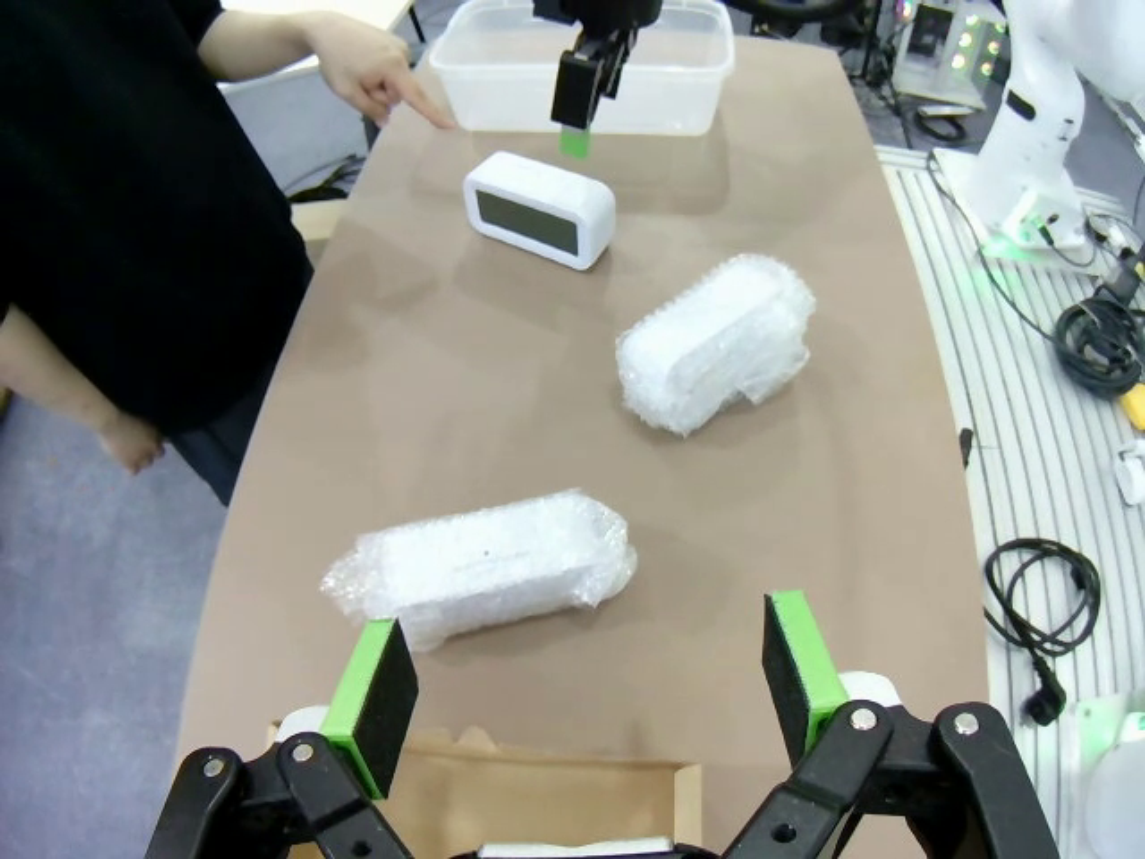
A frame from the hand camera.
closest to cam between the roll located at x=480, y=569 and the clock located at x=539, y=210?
the roll

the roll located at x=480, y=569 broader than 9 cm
no

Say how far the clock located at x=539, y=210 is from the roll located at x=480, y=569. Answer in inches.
about 12.7 in

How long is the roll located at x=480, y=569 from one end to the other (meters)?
about 0.175 m

